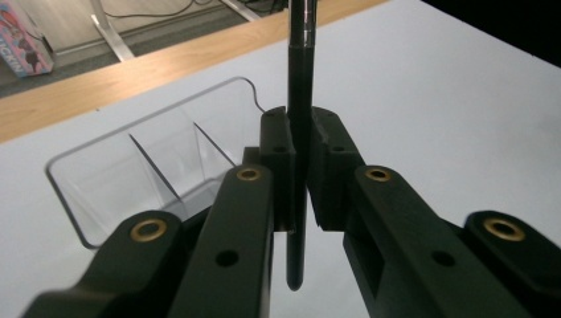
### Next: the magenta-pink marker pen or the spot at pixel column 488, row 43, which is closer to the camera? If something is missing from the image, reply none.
none

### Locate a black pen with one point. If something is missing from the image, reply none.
column 299, row 133

